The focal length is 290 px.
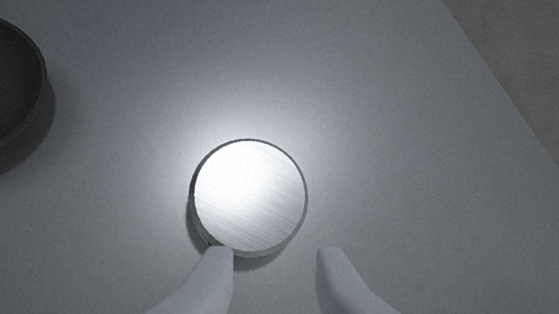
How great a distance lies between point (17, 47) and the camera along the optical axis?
8.26 inches

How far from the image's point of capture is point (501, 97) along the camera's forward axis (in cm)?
34.7

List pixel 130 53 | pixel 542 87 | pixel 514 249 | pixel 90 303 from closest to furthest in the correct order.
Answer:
pixel 90 303, pixel 130 53, pixel 514 249, pixel 542 87

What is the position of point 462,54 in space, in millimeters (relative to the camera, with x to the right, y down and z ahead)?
(225, -126, 354)

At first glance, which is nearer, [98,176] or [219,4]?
[98,176]

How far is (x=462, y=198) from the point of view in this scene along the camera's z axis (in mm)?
285

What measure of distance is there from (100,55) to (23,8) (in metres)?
0.072

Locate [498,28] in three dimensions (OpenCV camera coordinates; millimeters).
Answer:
(361, -213, 475)

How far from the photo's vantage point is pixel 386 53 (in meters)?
0.322

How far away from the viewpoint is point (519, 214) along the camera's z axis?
297mm

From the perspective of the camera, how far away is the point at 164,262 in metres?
0.204

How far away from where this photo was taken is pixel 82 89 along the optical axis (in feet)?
0.748

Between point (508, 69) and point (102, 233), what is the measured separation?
2.016ft

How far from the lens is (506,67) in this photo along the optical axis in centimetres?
48.5

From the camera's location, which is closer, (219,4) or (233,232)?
(233,232)

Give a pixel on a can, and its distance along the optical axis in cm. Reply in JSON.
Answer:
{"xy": [248, 197], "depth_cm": 19.8}

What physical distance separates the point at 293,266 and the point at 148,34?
0.236 metres

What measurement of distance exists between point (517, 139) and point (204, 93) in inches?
13.76
